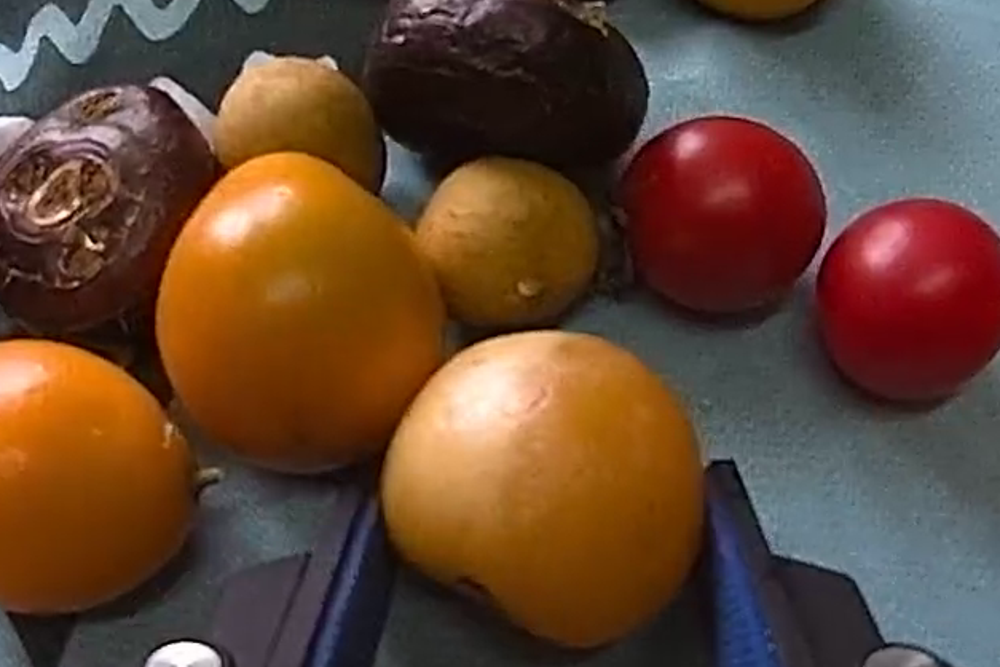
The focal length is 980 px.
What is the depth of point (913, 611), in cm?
12.3
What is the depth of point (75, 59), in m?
0.165
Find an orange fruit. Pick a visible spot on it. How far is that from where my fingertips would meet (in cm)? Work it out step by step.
Where the fingertips would meet: at (535, 491), depth ≈ 13.1 cm
Orange fruit: at (302, 321), depth ≈ 11.5 cm
Ahead = object depth - fingertip depth = 11.5 - 13.1 = -1.6 cm
Right of the fingertips ≈ -2.8 cm
Down from the fingertips ≈ -2.4 cm
Total distance = sqrt(ahead^2 + right^2 + down^2) = sqrt((-1.6)^2 + (-2.8)^2 + (-2.4)^2) = 4.0 cm
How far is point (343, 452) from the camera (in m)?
0.120
